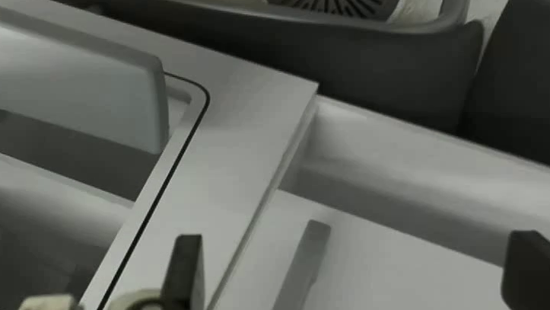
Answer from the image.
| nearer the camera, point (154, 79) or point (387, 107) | point (154, 79) |
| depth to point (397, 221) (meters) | 0.432 |
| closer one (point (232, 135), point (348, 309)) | point (348, 309) |
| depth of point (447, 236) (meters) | 0.421 |
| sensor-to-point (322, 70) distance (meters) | 0.434 |
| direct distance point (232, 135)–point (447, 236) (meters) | 0.188 |
